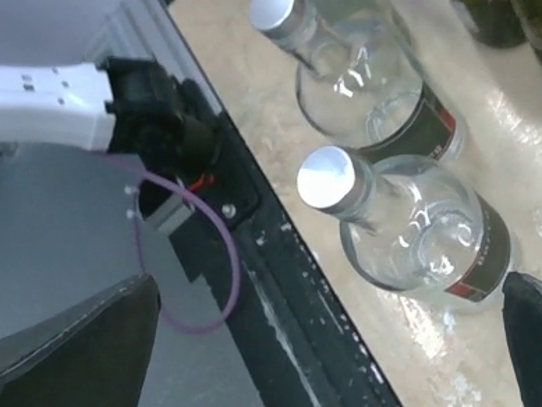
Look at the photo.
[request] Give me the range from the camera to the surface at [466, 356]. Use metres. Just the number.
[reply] 0.472
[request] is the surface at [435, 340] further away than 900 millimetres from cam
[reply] no
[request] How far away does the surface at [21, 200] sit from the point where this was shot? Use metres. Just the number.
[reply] 0.847
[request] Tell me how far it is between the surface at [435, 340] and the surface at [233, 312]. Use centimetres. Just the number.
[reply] 20.6
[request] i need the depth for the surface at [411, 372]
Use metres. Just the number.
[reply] 0.494
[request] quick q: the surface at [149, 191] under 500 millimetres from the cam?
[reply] no
